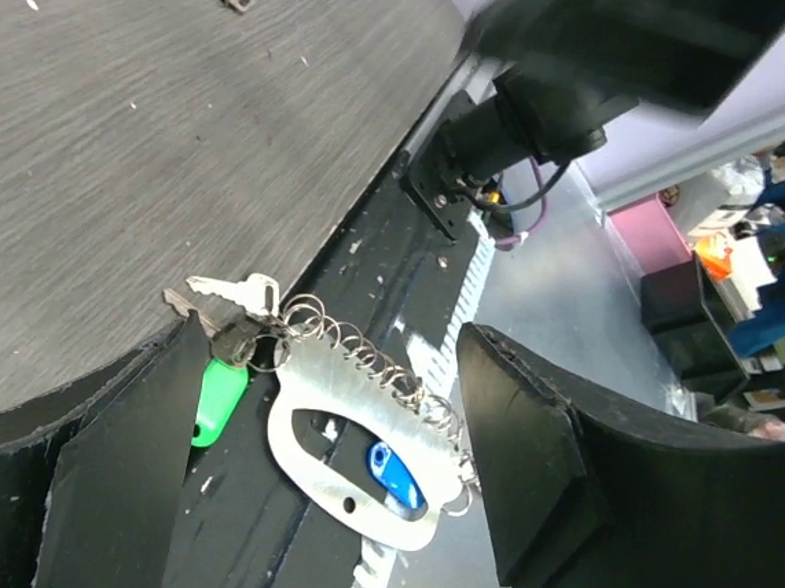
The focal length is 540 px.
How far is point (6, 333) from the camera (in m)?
0.20
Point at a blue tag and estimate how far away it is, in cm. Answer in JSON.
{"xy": [389, 471], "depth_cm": 30.2}
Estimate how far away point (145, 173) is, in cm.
26.6
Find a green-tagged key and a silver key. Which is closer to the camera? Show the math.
Green-tagged key: pixel (224, 383), depth ~ 25.3 cm
Silver key: pixel (257, 293), depth ~ 28.9 cm
Comparison: 25.3 < 28.9
Answer: green-tagged key
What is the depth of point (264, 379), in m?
0.27
